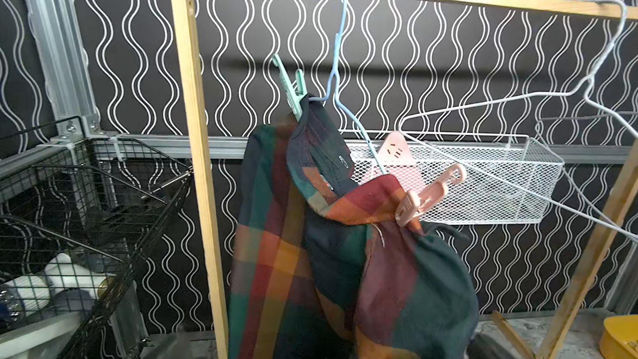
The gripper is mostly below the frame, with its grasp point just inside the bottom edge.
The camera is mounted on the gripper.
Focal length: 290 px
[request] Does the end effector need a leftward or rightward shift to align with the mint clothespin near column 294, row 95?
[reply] left
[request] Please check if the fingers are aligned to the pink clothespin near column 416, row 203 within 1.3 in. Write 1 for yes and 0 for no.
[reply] 0
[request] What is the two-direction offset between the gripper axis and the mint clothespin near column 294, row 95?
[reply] left 4.1 cm and up 2.6 cm
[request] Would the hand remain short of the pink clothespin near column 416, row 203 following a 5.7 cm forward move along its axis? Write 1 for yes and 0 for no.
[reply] 1
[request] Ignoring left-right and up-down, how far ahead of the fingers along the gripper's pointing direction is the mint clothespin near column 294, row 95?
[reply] 28.4 cm
